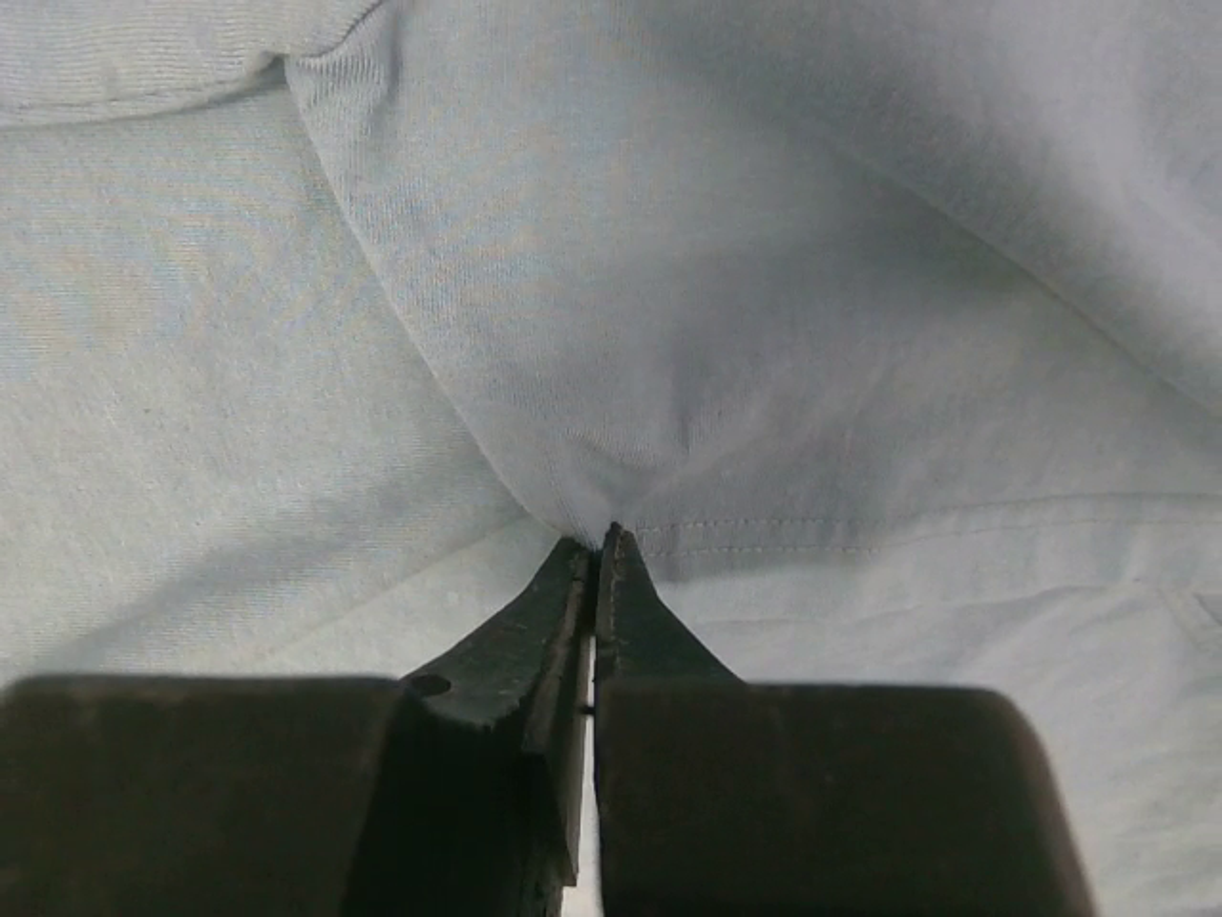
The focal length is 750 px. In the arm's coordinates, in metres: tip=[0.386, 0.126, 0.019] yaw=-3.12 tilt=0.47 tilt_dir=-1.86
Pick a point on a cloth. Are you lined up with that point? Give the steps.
Cloth: at (829, 295)
Where the gripper would land: (596, 530)
Gap right in the picture: about 0.047 m
Gap up in the picture: about 0.047 m
Picture right, in the arm's axes = (cos(yaw), sin(yaw)) = (cos(-3.12), sin(-3.12)) = (-1.000, -0.022)
Picture up, in the arm's axes = (-sin(yaw), cos(yaw)) = (0.022, -1.000)
Move = gap right * picture right + gap up * picture up = 0.047 * (-1.000, -0.022) + 0.047 * (0.022, -1.000) = (-0.046, -0.048) m
Target = tip + move = (0.386, 0.126) + (-0.046, -0.048) = (0.340, 0.078) m
Length of the move = sqrt((-0.046)^2 + (-0.048)^2) = 0.066 m
Lined up (within 0.02 m)? 0.066 >= 0.02, so no
